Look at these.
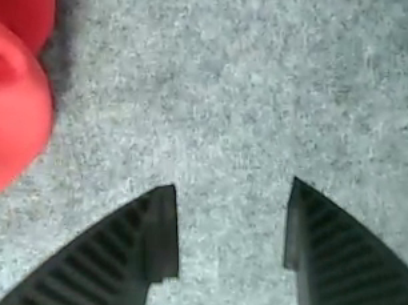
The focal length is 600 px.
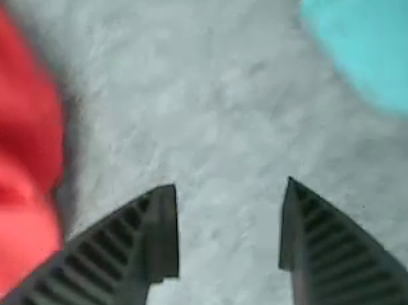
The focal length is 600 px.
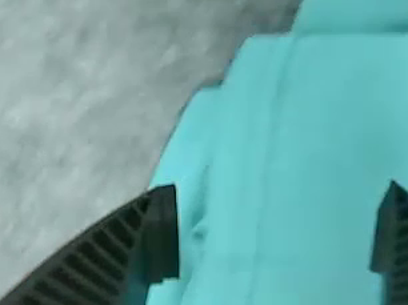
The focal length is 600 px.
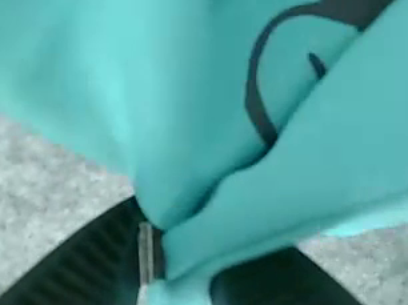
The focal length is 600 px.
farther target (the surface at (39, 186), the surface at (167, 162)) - The surface at (39, 186)
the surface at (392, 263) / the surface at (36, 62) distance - 14 cm
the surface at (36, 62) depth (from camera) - 14 cm
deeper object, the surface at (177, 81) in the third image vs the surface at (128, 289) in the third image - The surface at (177, 81) in the third image
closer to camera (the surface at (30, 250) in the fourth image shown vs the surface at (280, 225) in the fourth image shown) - The surface at (280, 225) in the fourth image shown
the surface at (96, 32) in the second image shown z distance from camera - 24 cm
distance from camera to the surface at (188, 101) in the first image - 20 cm
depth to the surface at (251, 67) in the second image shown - 24 cm
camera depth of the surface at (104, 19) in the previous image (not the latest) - 19 cm
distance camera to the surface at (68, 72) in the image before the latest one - 19 cm
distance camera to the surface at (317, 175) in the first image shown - 22 cm
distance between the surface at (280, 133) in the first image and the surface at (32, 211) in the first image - 9 cm
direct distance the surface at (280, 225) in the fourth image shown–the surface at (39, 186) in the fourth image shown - 8 cm
